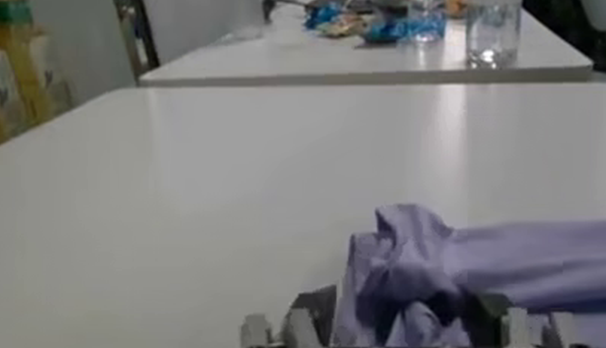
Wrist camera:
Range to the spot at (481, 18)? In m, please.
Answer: 0.596 metres.
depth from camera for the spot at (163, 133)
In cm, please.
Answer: 49.5 centimetres.
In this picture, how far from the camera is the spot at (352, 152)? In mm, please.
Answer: 402 millimetres.
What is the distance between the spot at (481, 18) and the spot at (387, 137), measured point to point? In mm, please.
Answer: 282 millimetres.
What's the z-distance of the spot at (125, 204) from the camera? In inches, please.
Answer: 14.5 inches.
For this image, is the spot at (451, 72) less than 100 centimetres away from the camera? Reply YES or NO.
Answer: YES.
